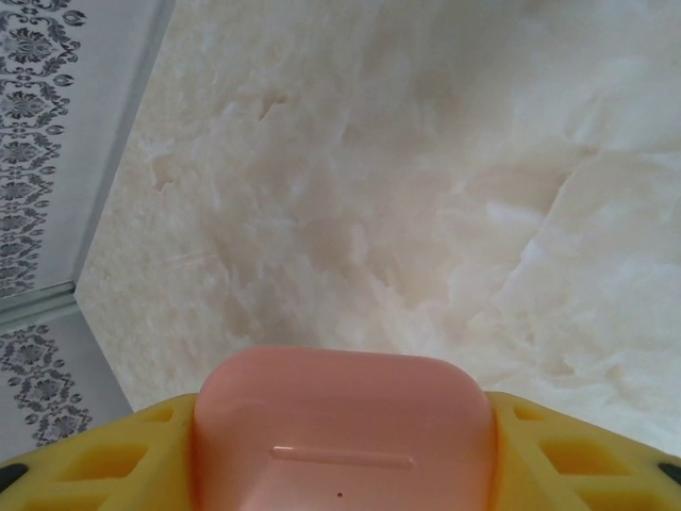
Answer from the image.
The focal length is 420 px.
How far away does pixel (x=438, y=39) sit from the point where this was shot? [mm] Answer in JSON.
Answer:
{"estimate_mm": 188}
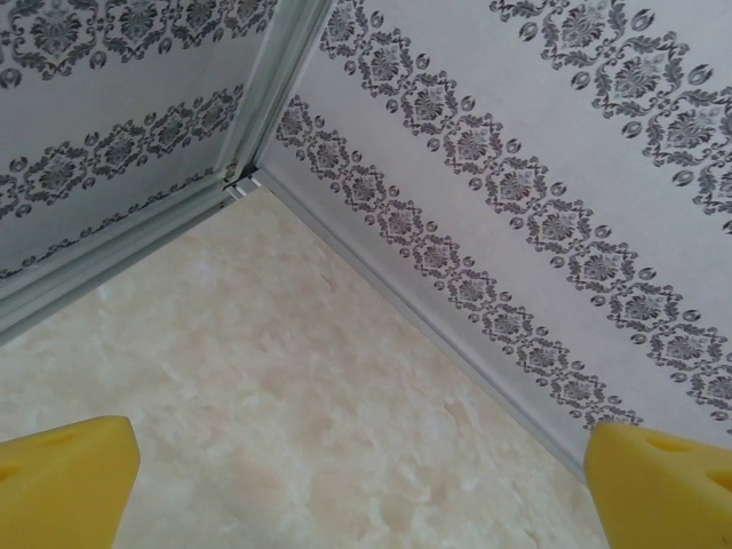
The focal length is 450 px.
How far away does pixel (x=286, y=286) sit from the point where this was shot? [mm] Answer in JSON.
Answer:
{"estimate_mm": 506}
